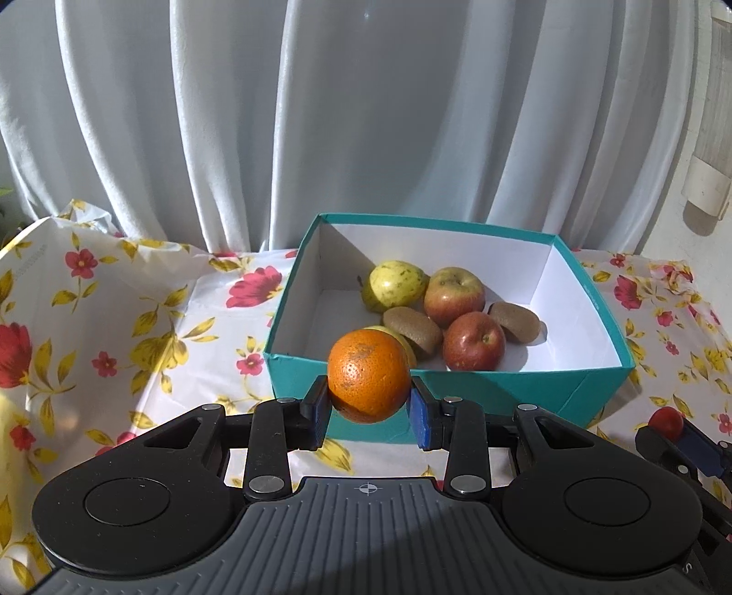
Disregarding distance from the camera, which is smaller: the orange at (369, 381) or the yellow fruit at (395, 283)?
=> orange
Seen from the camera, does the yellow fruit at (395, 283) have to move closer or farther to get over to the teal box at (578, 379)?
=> closer
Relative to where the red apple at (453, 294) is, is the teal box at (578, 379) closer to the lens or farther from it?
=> closer
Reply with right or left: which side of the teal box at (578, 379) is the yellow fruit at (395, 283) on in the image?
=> left
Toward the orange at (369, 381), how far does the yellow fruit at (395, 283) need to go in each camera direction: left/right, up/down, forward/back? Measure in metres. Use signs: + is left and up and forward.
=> (+0.029, -0.047, -0.240)
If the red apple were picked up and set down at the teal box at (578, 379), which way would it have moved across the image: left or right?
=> right
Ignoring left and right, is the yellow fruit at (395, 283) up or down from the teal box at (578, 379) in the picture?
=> up
